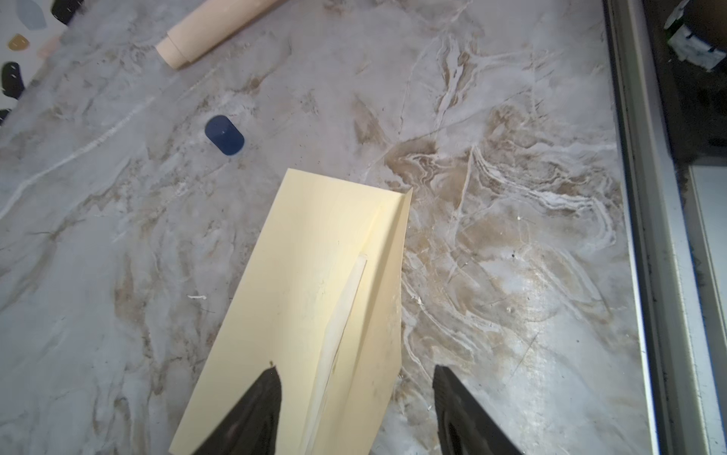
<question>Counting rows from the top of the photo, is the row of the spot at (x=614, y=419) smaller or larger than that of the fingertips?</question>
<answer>larger</answer>
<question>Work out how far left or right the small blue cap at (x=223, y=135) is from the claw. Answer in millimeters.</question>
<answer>left: 122</answer>
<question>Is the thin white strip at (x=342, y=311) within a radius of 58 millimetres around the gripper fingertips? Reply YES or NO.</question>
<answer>NO</answer>
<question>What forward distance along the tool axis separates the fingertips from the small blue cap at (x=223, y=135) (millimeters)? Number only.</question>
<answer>191</answer>
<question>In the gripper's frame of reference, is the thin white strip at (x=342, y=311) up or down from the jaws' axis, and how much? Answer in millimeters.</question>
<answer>down: 40</answer>
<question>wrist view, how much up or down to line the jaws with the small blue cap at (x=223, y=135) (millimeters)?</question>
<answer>up: 62</answer>
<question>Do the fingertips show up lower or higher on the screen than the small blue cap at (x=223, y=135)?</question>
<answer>lower</answer>
